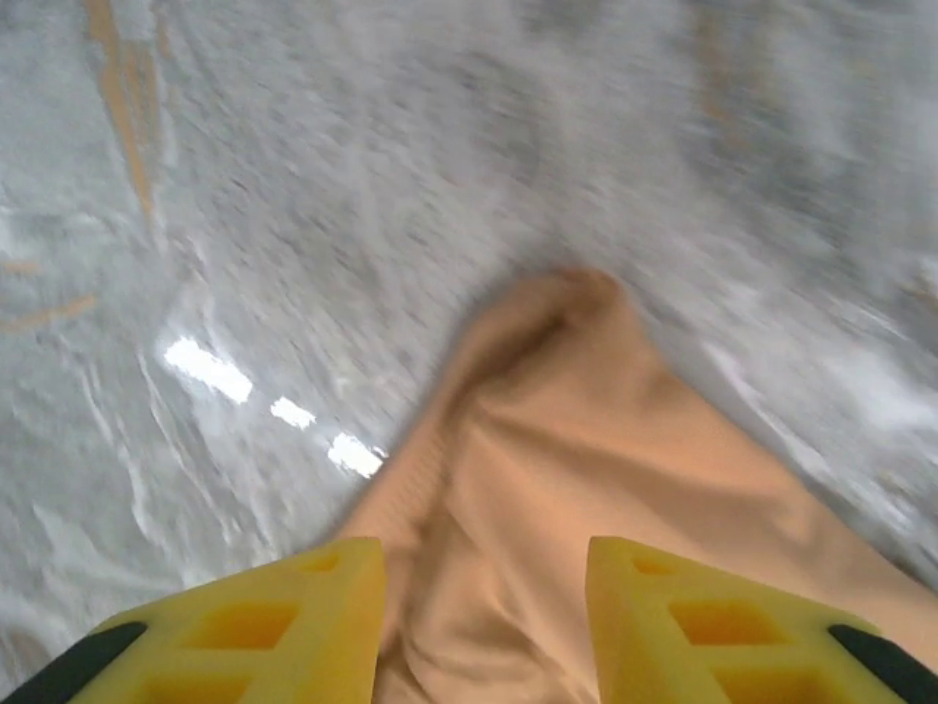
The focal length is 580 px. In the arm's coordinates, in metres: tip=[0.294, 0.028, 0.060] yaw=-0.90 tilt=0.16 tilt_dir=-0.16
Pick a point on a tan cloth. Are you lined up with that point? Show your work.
Tan cloth: at (559, 436)
Going straight down, the gripper lands at: (462, 443)
Offset right in the image ≈ 0.022 m
Offset up in the image ≈ 0.000 m
Image right, in the arm's axes = (cos(yaw), sin(yaw)) = (cos(-0.90), sin(-0.90)) = (0.622, -0.783)
Image up, in the arm's axes = (-sin(yaw), cos(yaw)) = (0.783, 0.622)
Move = offset right × image right + offset up × image up = 0.022 × (0.622, -0.783) + 0.000 × (0.783, 0.622) = (0.014, -0.017) m
Goal = tip + move = (0.294, 0.028) + (0.014, -0.017) = (0.308, 0.011) m
Length of the move = √(0.014² + (-0.017)²) = 0.022 m
Lined up (within 0.02 m)? 0.022 ≥ 0.02, so no
